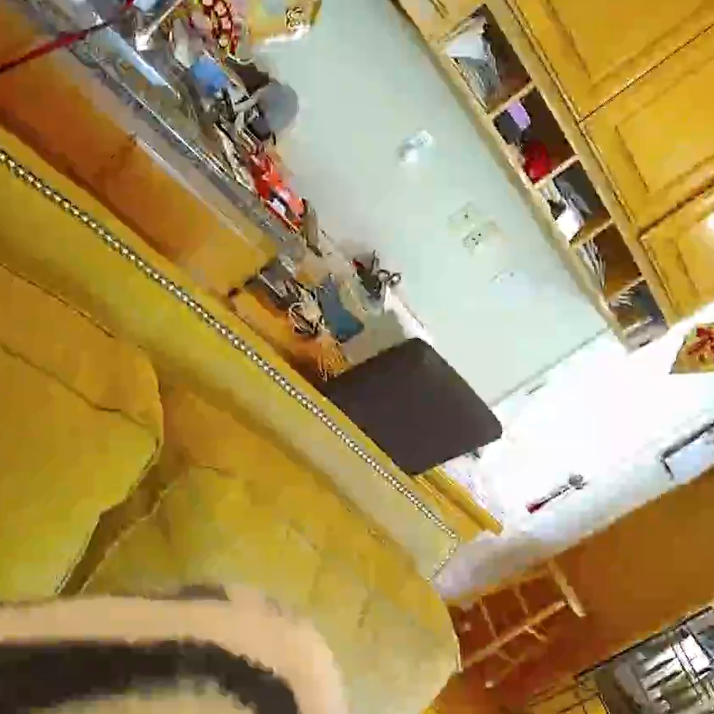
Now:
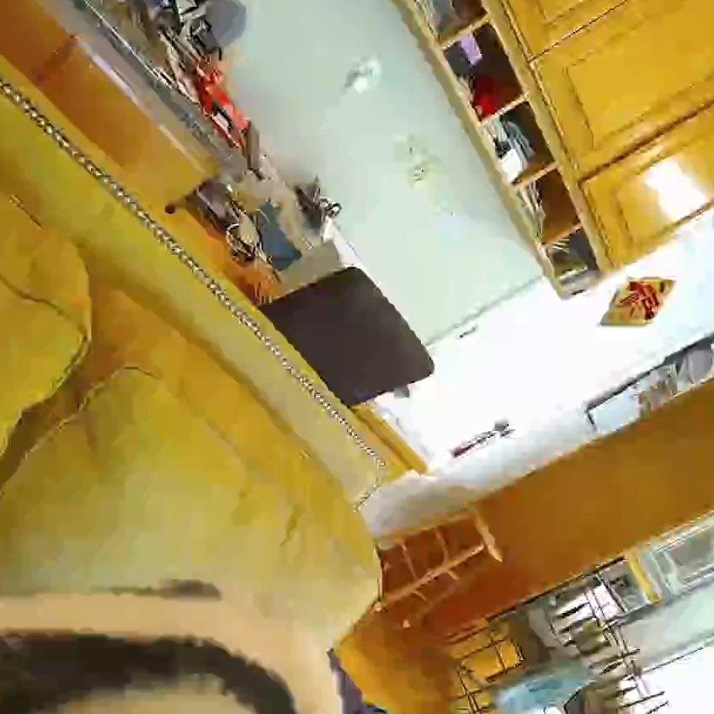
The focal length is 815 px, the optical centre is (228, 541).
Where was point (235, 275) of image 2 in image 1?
[298, 355]
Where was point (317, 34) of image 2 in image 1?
[367, 111]
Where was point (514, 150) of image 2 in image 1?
[569, 209]
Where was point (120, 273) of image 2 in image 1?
[188, 375]
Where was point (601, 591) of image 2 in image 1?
[690, 643]
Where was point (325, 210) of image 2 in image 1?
[385, 281]
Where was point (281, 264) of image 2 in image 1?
[344, 337]
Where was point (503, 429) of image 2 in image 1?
[578, 483]
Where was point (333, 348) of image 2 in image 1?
[398, 418]
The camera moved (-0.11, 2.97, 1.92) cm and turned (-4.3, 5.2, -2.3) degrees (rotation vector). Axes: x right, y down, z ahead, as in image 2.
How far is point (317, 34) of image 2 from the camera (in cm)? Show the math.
In image 1: (367, 111)
Lens distortion: too large to triangulate
Depth ≈ 208.7 cm
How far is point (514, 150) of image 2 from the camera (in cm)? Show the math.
In image 1: (569, 209)
Lens distortion: too large to triangulate
Depth ≈ 222.4 cm
